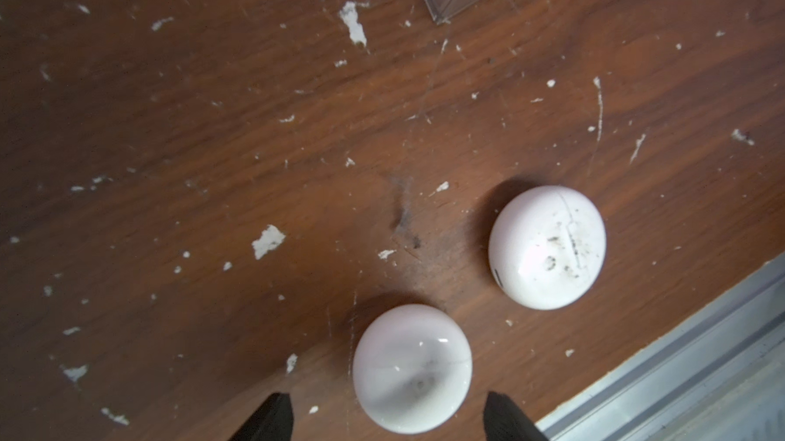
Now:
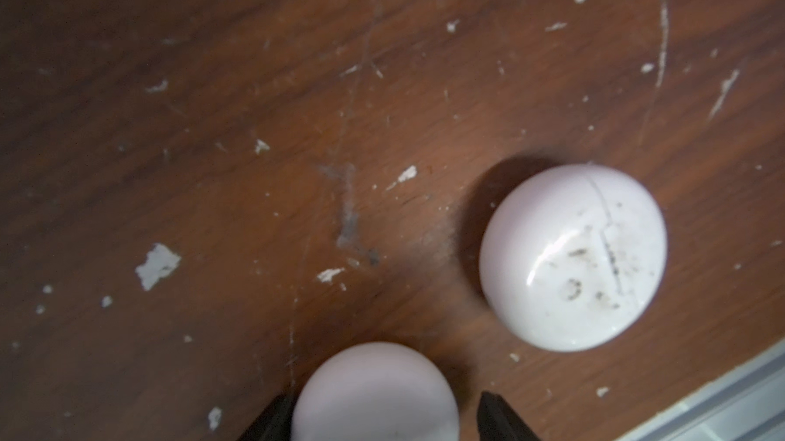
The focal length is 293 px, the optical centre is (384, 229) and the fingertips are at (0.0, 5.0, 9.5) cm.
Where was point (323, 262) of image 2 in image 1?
[383, 244]
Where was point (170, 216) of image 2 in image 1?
[282, 206]
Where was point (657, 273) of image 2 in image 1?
[601, 256]
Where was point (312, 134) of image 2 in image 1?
[384, 156]
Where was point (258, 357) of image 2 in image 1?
[329, 314]
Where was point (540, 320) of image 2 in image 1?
[530, 283]
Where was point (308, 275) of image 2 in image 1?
[372, 253]
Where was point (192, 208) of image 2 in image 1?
[298, 201]
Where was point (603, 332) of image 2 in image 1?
[570, 295]
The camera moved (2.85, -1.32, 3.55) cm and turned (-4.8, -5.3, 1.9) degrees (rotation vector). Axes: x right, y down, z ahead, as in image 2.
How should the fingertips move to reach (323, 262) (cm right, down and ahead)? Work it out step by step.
Match in image 1: (383, 244)
Lens distortion: small
Corrected for the turn = (383, 244) rotated by (4.8, 5.3, -1.9) degrees = (410, 219)
Parallax in x = 410 - 323 = 87 px
Pixels from centre = 410 - 384 = 26 px
Depth = (focal length × move right - pixels from centre × move ahead) / parallax = (293 × 2.85 - 26 × 3.55) / 87 = (835.05 - 92.3) / 87 = 742.75 / 87 = 8.5 cm
Right of the camera = (x - centre x) × depth / focal length = (323 - 384) × 8.5 / 293 = -1.8 cm
Down from the camera = (y - centre y) × depth / focal length = (262 - 229) × 8.5 / 293 = 1.0 cm
From the fingertips = (right, down, depth) - fingertips = (-1.8, 1.0, 8.5) - (0.0, 5.0, 9.5) = (-1.8, -4.0, -1.0) cm
Would the fingertips close on that exact spot? no
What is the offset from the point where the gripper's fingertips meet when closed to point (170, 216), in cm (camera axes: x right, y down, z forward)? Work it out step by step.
Match in image 1: (282, 206)
Lens distortion: small
Corrected for the turn = (282, 206) rotated by (4.8, 5.3, -1.9) degrees = (310, 185)
Parallax in x = 310 - 170 = 140 px
Pixels from centre = 310 - 384 = -74 px
Depth = (focal length × move right - pixels from centre × move ahead) / parallax = (293 × 2.85 - (-74) × 3.55) / 140 = (835.05 - (-262.7)) / 140 = 1097.75 / 140 = 7.8 cm
Right of the camera = (x - centre x) × depth / focal length = (170 - 384) × 7.8 / 293 = -5.7 cm
Down from the camera = (y - centre y) × depth / focal length = (216 - 229) × 7.8 / 293 = -0.3 cm
From the fingertips = (right, down, depth) - fingertips = (-5.7, -0.3, 7.8) - (0.0, 5.0, 9.5) = (-5.7, -5.3, -1.7) cm
Would the fingertips close on that exact spot? no
